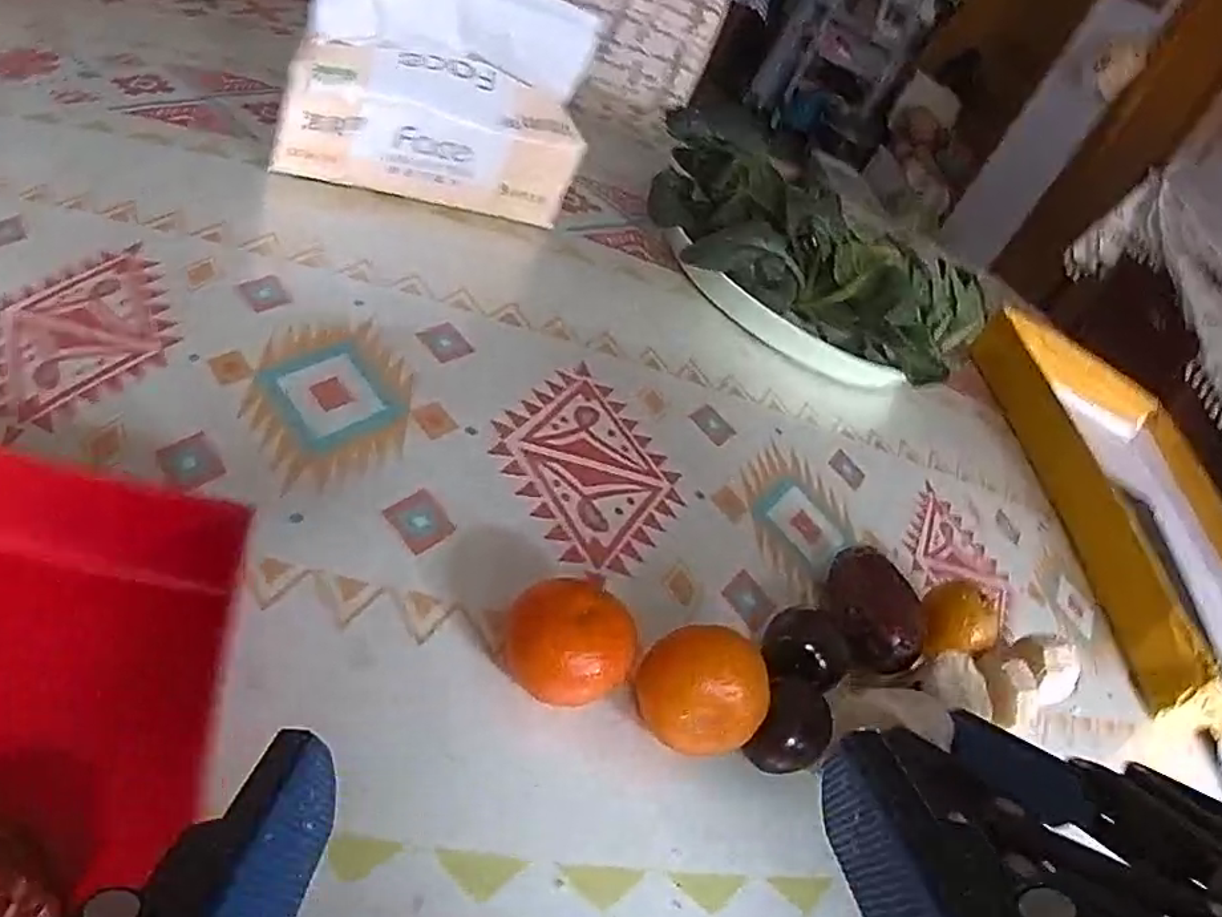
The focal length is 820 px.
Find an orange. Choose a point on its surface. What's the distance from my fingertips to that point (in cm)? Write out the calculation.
Where the fingertips would meet: at (579, 736), depth ≈ 13.1 cm
Orange: at (704, 681), depth ≈ 20.3 cm
Ahead = object depth - fingertip depth = 20.3 - 13.1 = 7.2 cm
Right of the fingertips ≈ 3.1 cm
Down from the fingertips ≈ 0.5 cm
Distance = sqrt(ahead^2 + right^2 + down^2) = sqrt(7.2^2 + 3.1^2 + 0.5^2) = 7.9 cm
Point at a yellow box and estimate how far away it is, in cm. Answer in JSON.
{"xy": [1044, 380], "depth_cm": 45.1}
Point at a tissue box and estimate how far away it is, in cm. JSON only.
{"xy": [417, 122], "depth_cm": 31.9}
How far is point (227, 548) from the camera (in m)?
0.179
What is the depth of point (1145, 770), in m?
0.188
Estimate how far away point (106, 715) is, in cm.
15.9
